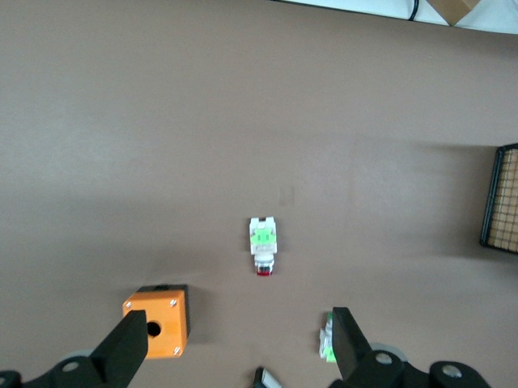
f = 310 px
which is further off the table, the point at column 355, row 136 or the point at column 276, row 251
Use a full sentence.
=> Of the point at column 355, row 136 and the point at column 276, row 251, the point at column 276, row 251 is higher.
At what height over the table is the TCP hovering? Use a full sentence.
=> The tool tip's height over the table is 30.1 centimetres.
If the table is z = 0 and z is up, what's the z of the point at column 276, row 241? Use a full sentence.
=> Relative to the table, the height of the point at column 276, row 241 is 2.2 centimetres.
